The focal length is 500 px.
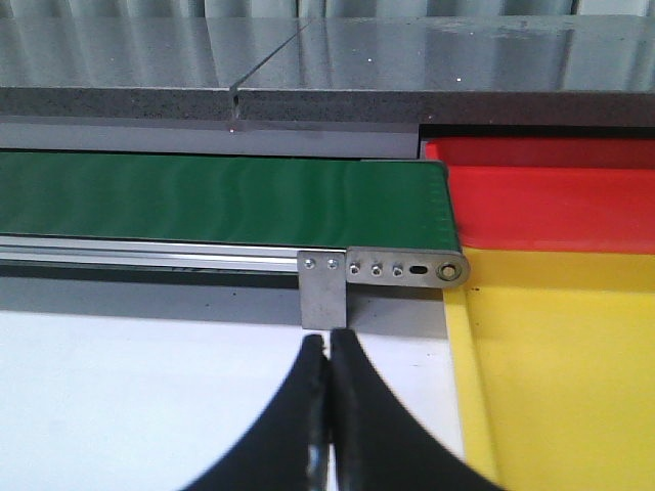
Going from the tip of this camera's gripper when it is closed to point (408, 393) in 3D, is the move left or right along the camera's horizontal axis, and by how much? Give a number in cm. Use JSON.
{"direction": "right", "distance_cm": 5.0}

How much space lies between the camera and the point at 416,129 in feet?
1.995

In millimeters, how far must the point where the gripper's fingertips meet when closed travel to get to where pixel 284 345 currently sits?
251

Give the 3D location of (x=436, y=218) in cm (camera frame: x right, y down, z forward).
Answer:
(8.2, -1.1, 36.9)

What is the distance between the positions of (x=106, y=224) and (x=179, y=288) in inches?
3.22

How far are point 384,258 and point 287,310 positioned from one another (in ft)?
0.333

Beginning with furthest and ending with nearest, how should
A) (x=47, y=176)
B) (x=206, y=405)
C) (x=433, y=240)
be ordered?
(x=47, y=176), (x=433, y=240), (x=206, y=405)

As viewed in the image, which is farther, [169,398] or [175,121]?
[175,121]

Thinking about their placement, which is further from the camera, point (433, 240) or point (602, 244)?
point (602, 244)

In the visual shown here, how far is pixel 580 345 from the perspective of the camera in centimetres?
34.7

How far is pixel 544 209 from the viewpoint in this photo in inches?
20.40

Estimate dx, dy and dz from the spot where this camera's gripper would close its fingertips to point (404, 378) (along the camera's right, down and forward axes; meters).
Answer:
(0.050, 0.063, 0.213)

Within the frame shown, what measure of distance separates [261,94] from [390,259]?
34.1cm

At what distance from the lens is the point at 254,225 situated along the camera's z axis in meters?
0.367

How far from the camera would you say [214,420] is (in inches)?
12.07

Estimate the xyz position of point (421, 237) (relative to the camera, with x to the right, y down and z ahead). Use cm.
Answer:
(6.7, 0.3, 34.6)

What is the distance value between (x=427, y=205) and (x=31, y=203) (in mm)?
316

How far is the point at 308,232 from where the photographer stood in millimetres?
356

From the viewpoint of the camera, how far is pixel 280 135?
637 mm

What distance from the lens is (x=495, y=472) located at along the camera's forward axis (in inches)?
9.90

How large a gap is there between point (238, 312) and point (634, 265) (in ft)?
1.000

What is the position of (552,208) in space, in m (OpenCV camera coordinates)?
(0.234, -0.026, 0.520)

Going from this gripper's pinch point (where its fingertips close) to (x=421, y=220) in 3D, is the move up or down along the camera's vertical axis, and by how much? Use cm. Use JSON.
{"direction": "up", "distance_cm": 4.2}

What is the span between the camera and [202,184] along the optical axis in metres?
0.430

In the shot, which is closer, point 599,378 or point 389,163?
point 599,378

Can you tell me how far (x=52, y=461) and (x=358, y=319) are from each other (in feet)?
0.697

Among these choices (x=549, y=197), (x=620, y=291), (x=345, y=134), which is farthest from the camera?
(x=345, y=134)
